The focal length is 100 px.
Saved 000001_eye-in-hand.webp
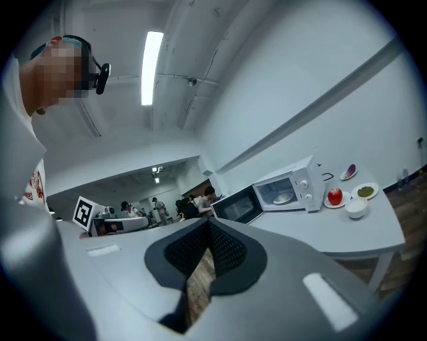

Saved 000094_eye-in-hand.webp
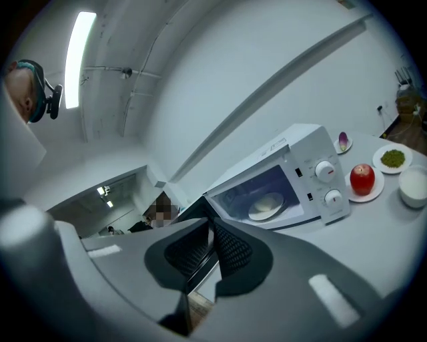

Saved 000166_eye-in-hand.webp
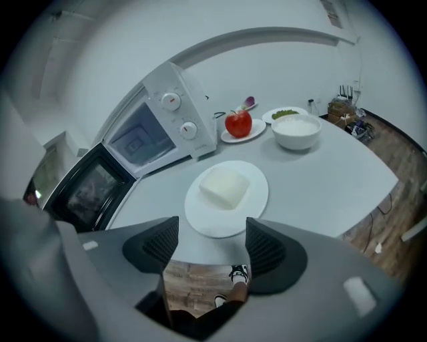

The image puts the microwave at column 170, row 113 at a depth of 0.2 meters.
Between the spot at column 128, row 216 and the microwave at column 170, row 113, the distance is 0.3 meters.
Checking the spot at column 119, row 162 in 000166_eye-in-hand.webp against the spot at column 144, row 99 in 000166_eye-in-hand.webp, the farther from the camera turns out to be the spot at column 119, row 162 in 000166_eye-in-hand.webp.
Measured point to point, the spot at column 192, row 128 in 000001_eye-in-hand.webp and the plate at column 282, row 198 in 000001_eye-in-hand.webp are 3.2 meters apart.
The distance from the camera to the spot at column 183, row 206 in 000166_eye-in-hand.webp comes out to 0.2 meters.
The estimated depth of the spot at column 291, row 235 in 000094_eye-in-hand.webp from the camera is 0.2 meters.
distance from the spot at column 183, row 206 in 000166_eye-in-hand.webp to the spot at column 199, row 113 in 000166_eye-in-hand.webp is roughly 0.2 meters
